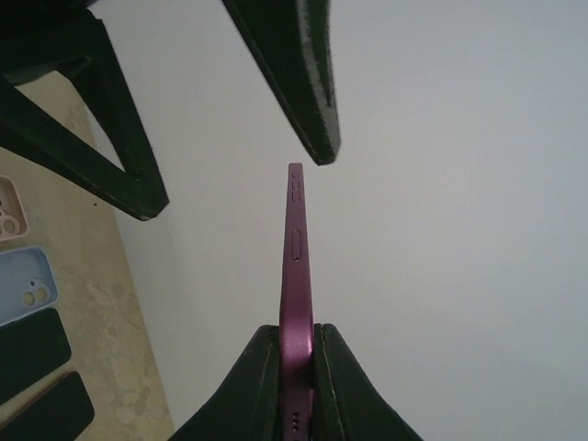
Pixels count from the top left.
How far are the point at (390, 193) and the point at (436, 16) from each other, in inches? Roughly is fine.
10 in
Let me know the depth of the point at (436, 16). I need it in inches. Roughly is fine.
19 in
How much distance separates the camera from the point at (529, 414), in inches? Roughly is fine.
20 in
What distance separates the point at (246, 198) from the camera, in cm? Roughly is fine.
56 cm
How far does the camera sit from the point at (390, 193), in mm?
520 mm
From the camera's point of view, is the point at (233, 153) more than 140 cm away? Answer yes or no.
No
